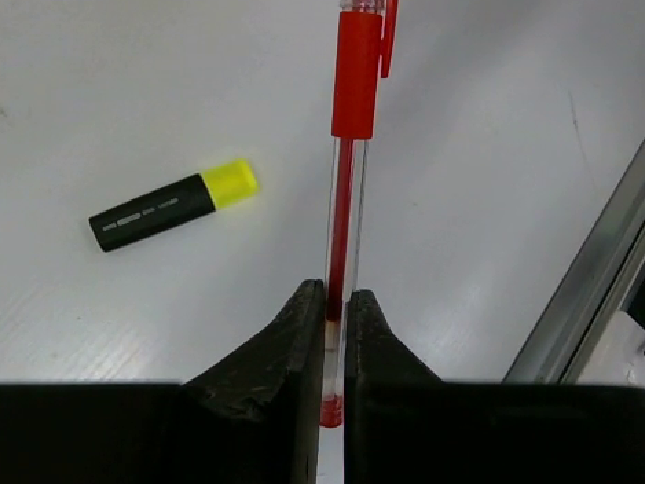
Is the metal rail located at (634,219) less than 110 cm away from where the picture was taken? Yes.
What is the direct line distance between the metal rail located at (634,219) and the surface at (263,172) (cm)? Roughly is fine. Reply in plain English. The distance is about 33 cm.
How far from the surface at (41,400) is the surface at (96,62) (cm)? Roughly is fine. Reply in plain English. Just about 38 cm.
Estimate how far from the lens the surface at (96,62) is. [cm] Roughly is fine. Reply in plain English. Looks like 36 cm.
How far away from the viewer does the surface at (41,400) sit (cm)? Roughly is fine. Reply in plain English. Maybe 3 cm.
